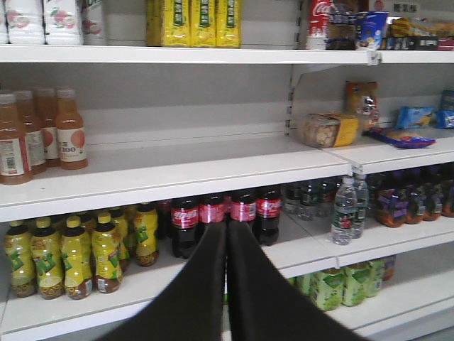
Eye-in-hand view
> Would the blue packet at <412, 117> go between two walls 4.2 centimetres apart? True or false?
false
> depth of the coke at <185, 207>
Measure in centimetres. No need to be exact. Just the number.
98
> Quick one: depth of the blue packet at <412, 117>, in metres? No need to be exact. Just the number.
1.34
